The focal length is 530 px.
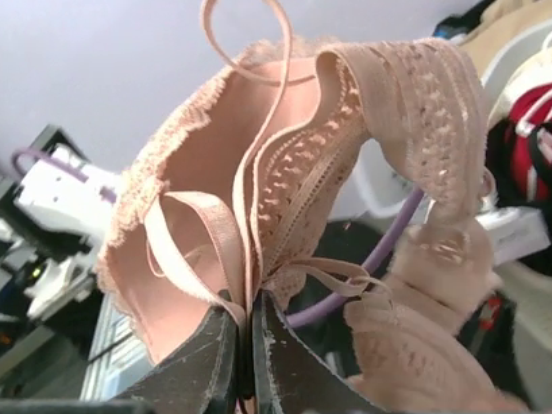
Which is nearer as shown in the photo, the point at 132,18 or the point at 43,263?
the point at 132,18

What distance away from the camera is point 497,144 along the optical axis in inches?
18.76

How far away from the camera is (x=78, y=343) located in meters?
1.398

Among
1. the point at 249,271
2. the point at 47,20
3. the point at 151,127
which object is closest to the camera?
the point at 249,271

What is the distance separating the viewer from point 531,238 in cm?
34.2

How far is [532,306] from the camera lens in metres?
0.413

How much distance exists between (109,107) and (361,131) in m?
0.685

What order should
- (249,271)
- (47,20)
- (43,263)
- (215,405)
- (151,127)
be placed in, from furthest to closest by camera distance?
(43,263)
(151,127)
(47,20)
(249,271)
(215,405)

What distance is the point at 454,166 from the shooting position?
0.145m

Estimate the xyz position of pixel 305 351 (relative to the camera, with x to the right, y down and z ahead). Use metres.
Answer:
(0.005, 0.027, 0.097)

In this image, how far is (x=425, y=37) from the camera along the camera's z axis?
2.548ft

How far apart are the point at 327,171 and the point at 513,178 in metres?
0.351

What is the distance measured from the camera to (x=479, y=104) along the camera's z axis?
0.145 metres

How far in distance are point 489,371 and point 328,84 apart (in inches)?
11.21

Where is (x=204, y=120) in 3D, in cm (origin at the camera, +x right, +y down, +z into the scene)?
(-2.2, -2.6, 16.3)

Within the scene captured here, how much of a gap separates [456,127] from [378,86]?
2.4 cm

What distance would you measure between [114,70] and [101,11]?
3.11 inches

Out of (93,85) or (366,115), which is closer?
(366,115)

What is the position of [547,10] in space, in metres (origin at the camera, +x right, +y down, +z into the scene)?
(0.325, -0.236, 0.646)

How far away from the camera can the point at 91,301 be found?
1.420 meters

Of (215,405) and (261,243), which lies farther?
(261,243)

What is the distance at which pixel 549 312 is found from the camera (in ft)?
1.325

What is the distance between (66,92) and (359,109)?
0.700m
